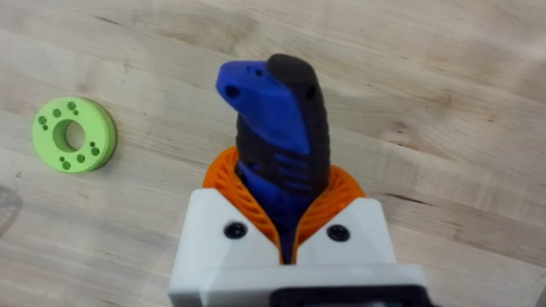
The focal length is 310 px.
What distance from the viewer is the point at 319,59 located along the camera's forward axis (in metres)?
0.356

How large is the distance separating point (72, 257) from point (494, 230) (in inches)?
20.13

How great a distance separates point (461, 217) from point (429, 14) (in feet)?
0.775

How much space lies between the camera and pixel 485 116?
1.164 feet

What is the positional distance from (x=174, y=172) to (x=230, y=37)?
17.2cm

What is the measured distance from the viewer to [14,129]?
375 millimetres

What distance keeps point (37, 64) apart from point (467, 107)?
1.649 feet

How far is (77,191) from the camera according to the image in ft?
1.244

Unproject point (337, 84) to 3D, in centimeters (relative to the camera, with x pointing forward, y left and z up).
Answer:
(35.8, -6.9, 7.4)

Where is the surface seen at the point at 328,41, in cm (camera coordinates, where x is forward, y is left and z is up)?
(35.4, -5.9, 12.2)

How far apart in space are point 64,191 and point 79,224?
0.045 metres

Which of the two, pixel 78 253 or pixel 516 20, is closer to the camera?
pixel 516 20

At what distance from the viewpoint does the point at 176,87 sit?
14.34 inches

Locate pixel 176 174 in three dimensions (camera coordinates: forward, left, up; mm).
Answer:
(373, 120, -30)

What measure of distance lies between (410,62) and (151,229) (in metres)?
0.363

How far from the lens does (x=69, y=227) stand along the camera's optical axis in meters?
0.383

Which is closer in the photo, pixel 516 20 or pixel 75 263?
pixel 516 20

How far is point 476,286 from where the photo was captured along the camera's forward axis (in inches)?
14.68

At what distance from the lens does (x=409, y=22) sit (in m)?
0.349

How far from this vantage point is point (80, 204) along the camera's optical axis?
0.380 m
